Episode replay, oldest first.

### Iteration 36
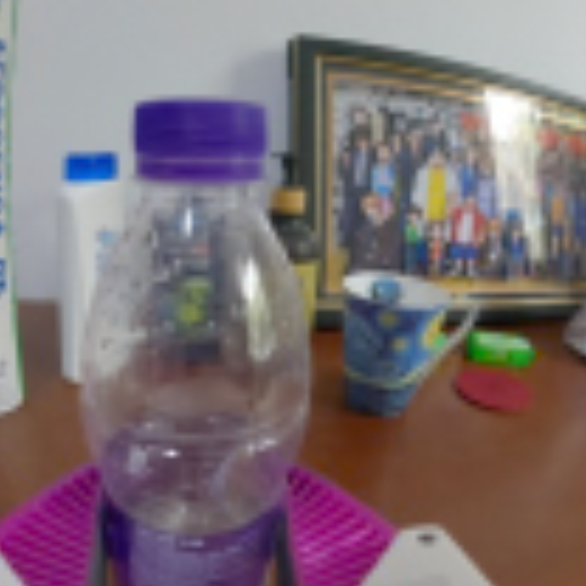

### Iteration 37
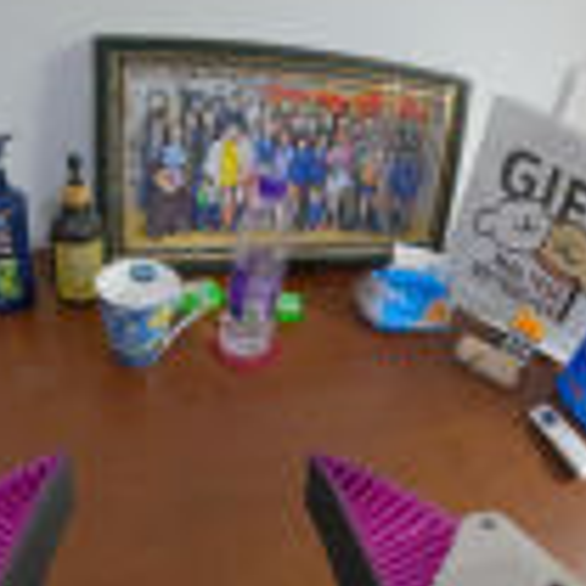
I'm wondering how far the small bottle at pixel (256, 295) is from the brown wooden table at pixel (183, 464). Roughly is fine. 20 centimetres
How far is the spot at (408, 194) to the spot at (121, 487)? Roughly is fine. 64 centimetres
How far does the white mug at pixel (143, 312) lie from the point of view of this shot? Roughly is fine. 49 centimetres
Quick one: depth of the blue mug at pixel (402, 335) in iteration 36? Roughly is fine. 38 centimetres
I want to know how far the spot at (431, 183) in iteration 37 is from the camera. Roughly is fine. 83 centimetres
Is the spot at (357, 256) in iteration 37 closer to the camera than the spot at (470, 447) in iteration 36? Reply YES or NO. NO
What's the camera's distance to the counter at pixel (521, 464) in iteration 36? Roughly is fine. 35 centimetres
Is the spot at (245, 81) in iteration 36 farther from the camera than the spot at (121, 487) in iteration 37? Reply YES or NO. YES
